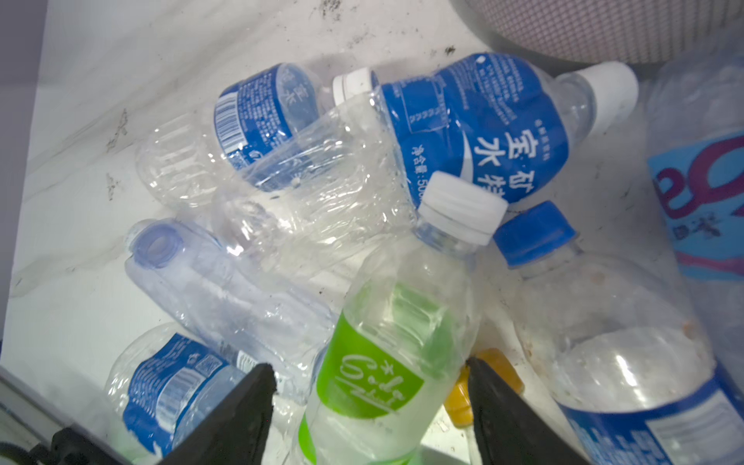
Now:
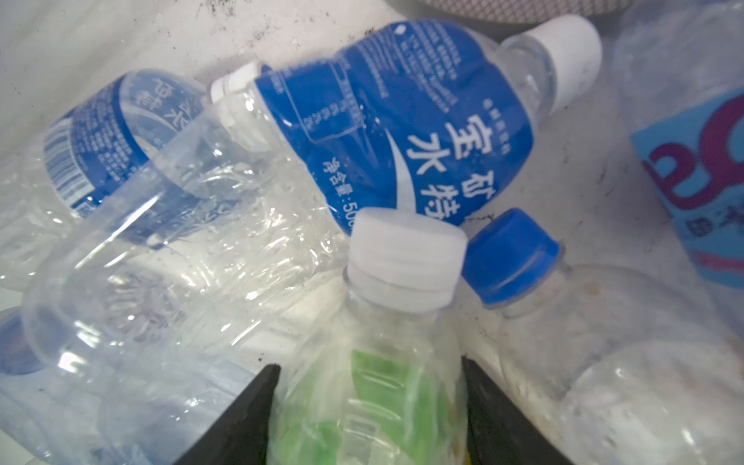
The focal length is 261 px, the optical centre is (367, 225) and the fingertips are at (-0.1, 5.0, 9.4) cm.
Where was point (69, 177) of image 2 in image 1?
[232, 134]
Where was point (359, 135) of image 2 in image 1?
[442, 132]
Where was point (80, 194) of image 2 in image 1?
[237, 146]
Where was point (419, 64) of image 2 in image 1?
[491, 87]
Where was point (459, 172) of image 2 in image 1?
[510, 168]
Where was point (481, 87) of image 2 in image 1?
[535, 110]
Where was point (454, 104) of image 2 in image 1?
[513, 120]
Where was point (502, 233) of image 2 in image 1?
[533, 214]
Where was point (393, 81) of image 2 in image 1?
[472, 98]
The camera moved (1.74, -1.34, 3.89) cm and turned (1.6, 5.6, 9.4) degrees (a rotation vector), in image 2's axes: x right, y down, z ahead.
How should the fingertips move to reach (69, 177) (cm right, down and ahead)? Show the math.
Match in image 1: (232, 134)
Lens distortion: small
With the camera's turn undone = (232, 134) rotated by (-1.6, -5.6, -9.4) degrees = (186, 163)
Parallax in x = 186 - 69 = 117 px
Pixels from centre = 186 - 367 = -181 px
Depth = (focal length · move right - pixels from centre · move ahead) / parallax = (261 · 1.74 - (-181) · 3.89) / 117 = (454.14 - (-704.09)) / 117 = 1158.23 / 117 = 9.9 cm
Right of the camera = (x - centre x) · depth / focal length = (69 - 367) · 9.9 / 261 = -11.3 cm
Down from the camera = (y - centre y) · depth / focal length = (177 - 225) · 9.9 / 261 = -1.8 cm
Offset = (right, down, depth) - fingertips = (-11.3, -1.8, 9.9) - (-0.1, 5.0, 9.4) = (-11.2, -6.8, 0.5) cm
Is that point where the fingertips would close? no
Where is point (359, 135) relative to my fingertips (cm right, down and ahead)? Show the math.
Match in image 1: (442, 132)
Lens distortion: small
With the camera's turn undone = (442, 132) rotated by (-1.6, -5.6, -9.4) degrees = (400, 133)
Parallax in x = 400 - 359 = 41 px
Pixels from centre = 400 - 367 = 33 px
Depth = (focal length · move right - pixels from centre · move ahead) / parallax = (261 · 1.74 - 33 · 3.89) / 41 = (454.14 - 128.37) / 41 = 325.77 / 41 = 7.9 cm
Right of the camera ≈ -0.3 cm
Down from the camera ≈ -2.6 cm
Offset = (right, down, depth) - fingertips = (-0.3, -2.6, 7.9) - (-0.1, 5.0, 9.4) = (-0.2, -7.6, -1.5) cm
Is that point where the fingertips would close? no
